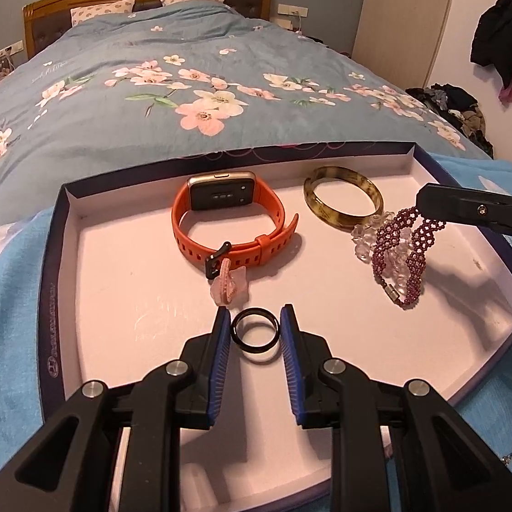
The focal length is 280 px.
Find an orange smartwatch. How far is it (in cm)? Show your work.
Position in the image: (216, 190)
Endpoints: (186, 181), (267, 261)
Size in pixels = sqrt((267 - 186)**2 + (261 - 181)**2) = 114 px
True size ~ 6.7 cm
Distance = focal length * true size / size in pixels = 280 * 6.7 / 114 = 16.5 cm
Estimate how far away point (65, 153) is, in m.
0.300
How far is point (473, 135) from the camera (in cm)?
111.6
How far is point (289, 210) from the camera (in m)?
0.188
